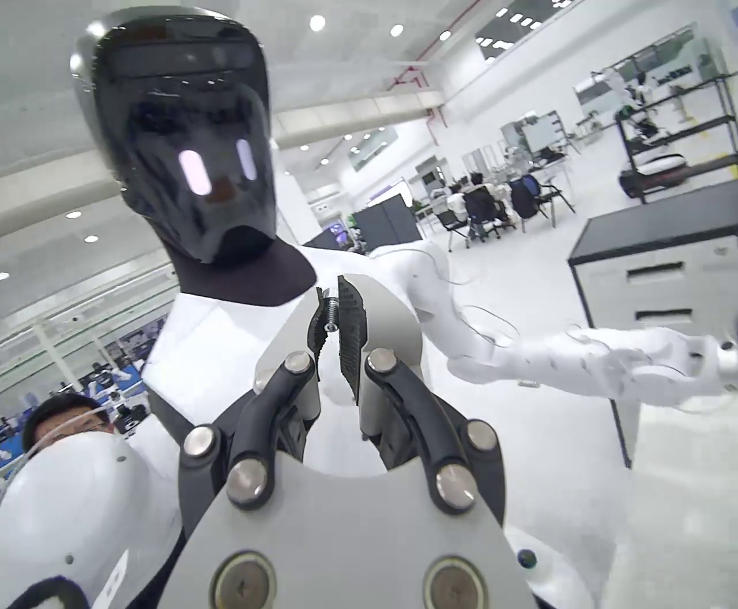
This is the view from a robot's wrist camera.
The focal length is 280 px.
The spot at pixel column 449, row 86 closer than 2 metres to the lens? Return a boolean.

false

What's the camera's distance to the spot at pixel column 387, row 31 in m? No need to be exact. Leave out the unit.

4.0

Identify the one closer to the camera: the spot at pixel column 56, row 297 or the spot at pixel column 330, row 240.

spot at pixel column 330, row 240

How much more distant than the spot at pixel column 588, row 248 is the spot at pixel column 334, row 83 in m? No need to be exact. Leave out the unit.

3.9

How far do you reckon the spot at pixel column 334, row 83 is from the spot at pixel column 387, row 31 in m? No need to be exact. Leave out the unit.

1.1

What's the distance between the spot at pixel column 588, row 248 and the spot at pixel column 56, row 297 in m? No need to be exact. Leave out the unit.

6.4

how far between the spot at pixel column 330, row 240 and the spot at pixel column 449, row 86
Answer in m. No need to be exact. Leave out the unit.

4.6

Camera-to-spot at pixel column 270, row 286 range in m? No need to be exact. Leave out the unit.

0.3

